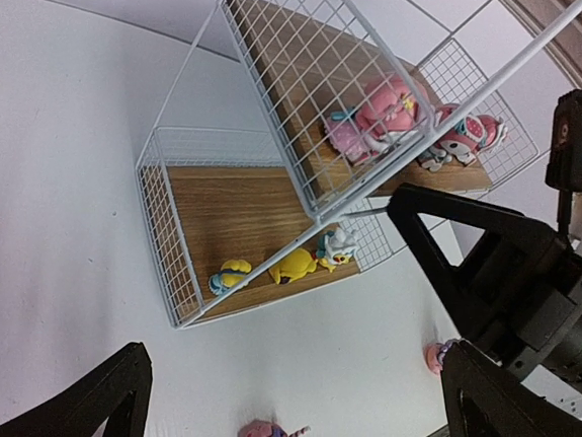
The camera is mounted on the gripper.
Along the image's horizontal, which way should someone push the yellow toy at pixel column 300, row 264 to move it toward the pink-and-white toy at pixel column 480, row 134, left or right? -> Right.
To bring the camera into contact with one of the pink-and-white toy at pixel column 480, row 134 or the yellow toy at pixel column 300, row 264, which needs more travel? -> The yellow toy.
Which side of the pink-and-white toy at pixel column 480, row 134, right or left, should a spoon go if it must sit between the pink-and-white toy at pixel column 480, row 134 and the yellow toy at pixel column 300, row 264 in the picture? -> Left.
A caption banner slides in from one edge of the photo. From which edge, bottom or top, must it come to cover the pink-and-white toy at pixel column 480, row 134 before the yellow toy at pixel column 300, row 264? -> Top.
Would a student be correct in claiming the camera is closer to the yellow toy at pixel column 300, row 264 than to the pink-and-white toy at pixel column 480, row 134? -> No.
